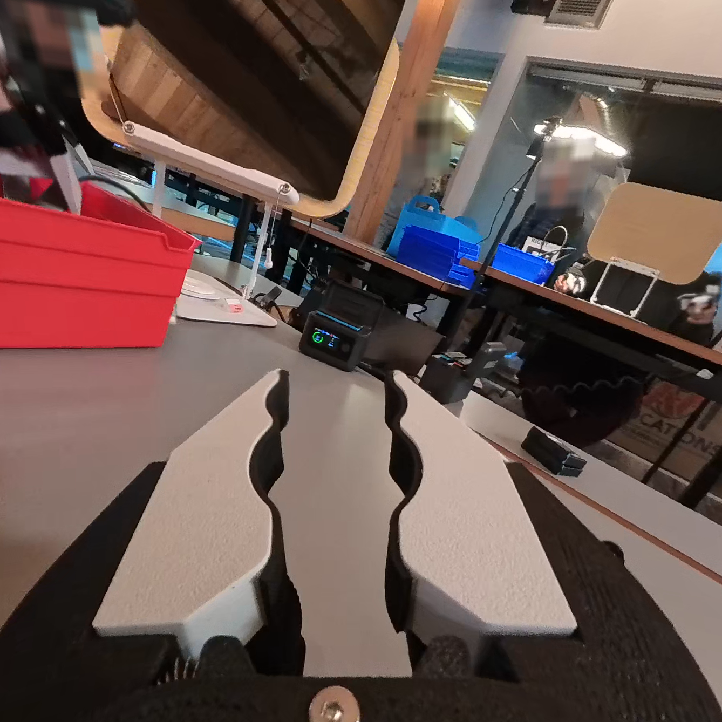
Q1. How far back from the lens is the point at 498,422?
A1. approx. 22.2 inches

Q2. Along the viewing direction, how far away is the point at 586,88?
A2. approx. 149.6 inches

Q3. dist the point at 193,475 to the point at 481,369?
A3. approx. 18.9 inches

